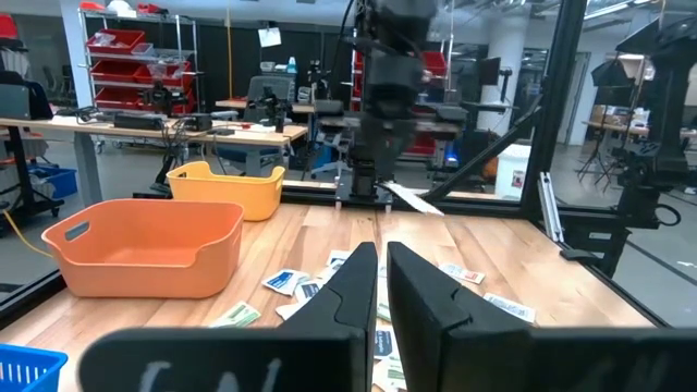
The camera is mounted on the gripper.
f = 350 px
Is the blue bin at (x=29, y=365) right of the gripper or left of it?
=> The side of the gripper that the blue bin at (x=29, y=365) is on is the left.
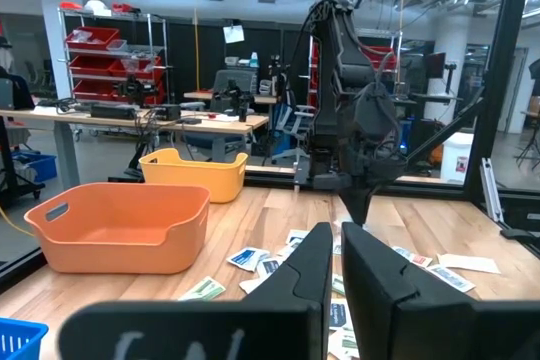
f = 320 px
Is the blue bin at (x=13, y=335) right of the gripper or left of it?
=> The side of the gripper that the blue bin at (x=13, y=335) is on is the left.
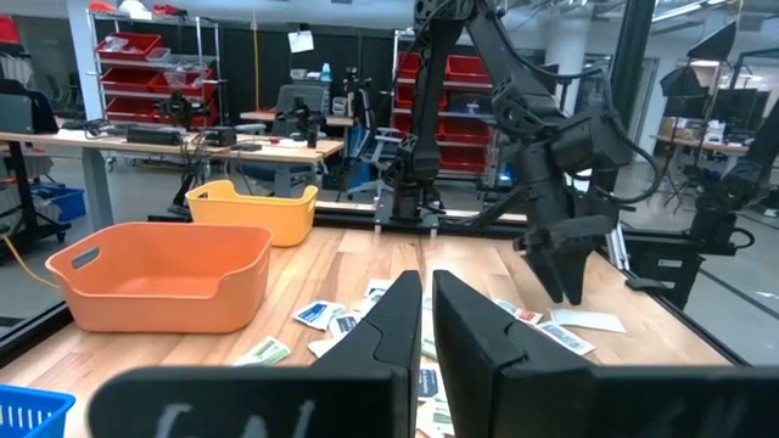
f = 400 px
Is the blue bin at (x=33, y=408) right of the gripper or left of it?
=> The side of the gripper that the blue bin at (x=33, y=408) is on is the left.
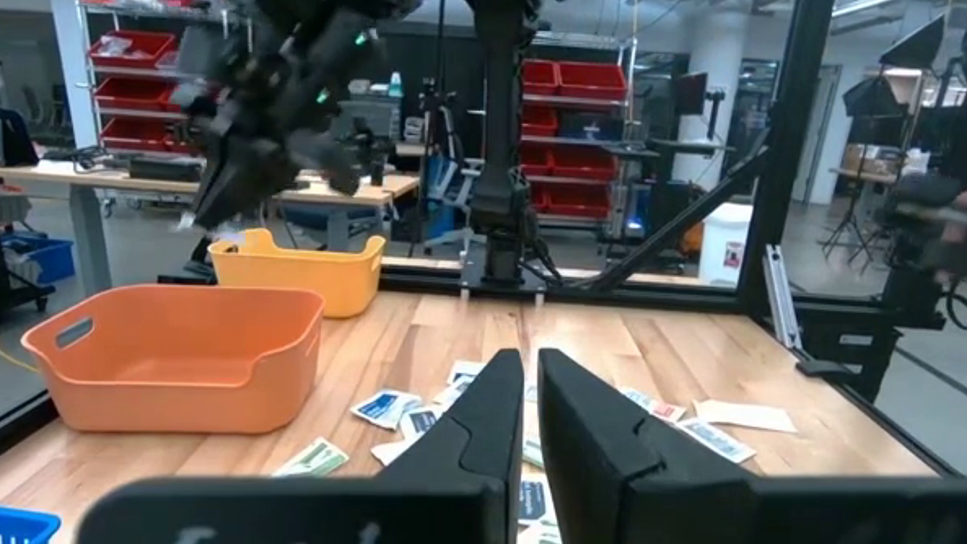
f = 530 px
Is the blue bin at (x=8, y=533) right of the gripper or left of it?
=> The side of the gripper that the blue bin at (x=8, y=533) is on is the left.
